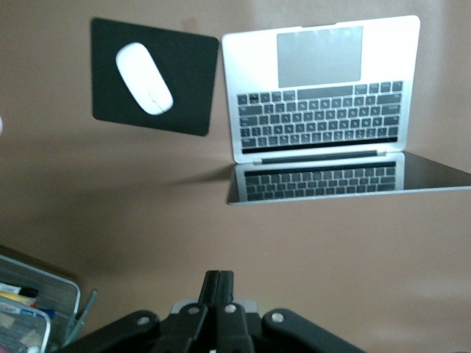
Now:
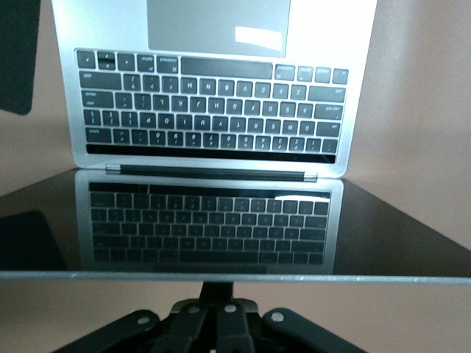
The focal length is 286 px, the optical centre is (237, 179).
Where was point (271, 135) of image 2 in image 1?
[354, 129]
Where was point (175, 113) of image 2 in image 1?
[294, 124]
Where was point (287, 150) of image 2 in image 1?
[365, 137]
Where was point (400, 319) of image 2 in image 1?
[455, 247]
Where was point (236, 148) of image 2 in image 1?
[332, 140]
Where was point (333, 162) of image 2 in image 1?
[396, 141]
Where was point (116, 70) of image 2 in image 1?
[259, 103]
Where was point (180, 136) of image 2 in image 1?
[298, 137]
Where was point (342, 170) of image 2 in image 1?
[402, 146]
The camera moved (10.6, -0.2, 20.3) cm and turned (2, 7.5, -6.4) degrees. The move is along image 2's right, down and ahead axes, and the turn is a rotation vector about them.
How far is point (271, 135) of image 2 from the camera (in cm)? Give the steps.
In image 1: (354, 129)
Lens distortion: small
Without the rotation = (354, 129) rotated by (-2, -7.5, 6.4) degrees = (316, 152)
Disparity in x = 316 - 271 = 45 px
Pixels from centre = 316 - 237 = 79 px
Depth = (focal length · move right - pixels from centre · move ahead) / disparity = (286 · 10.6 - 79 · 20.3) / 45 = (3031.6 - 1603.7) / 45 = 1427.9 / 45 = 31.7 cm
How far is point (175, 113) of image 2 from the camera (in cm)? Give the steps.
In image 1: (294, 124)
Lens distortion: small
Without the rotation = (294, 124) rotated by (-2, -7.5, 6.4) degrees = (261, 140)
Disparity in x = 261 - 175 = 86 px
Pixels from centre = 261 - 237 = 24 px
Depth = (focal length · move right - pixels from centre · move ahead) / disparity = (286 · 10.6 - 24 · 20.3) / 86 = (3031.6 - 487.2) / 86 = 2544.4 / 86 = 29.6 cm
